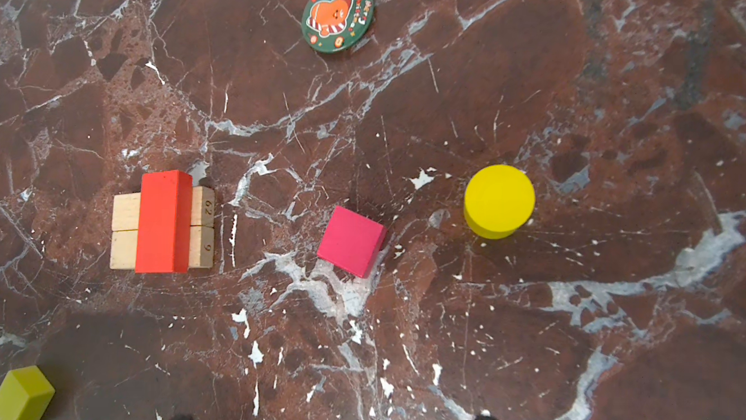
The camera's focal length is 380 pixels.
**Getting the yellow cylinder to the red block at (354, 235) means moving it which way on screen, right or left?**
Left.

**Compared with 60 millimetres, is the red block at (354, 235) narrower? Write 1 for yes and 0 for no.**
1

